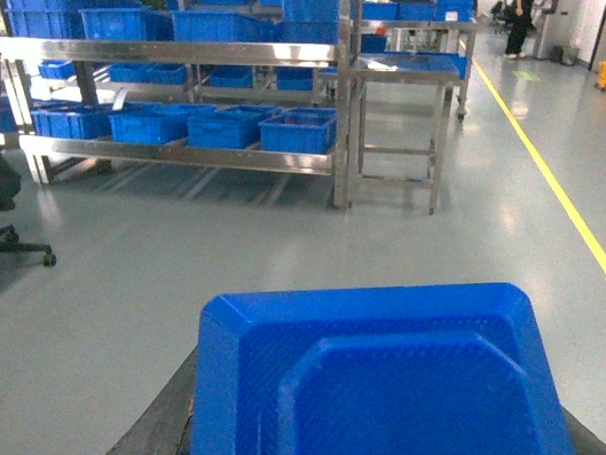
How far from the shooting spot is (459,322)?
0.065 m

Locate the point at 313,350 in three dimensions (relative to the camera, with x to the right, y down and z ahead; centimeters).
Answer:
(0.1, 1.6, 6.1)

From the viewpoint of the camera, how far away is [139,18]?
2.293m

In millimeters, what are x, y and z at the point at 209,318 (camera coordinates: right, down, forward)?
(-13, 13, 67)

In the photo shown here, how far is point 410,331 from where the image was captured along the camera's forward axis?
6.4 cm

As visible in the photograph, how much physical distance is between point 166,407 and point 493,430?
45mm

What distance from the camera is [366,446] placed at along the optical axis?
60 millimetres

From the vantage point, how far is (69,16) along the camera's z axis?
243.3cm

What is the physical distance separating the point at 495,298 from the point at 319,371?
0.028 meters

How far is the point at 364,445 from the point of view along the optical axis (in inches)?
2.38

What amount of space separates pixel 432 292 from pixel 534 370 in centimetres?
1.7

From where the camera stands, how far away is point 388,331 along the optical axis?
0.064 m

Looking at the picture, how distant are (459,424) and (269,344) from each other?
27 millimetres

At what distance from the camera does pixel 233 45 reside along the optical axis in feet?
7.324

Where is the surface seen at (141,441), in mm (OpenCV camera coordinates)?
(-22, 29, 62)

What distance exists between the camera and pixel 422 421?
0.199 feet
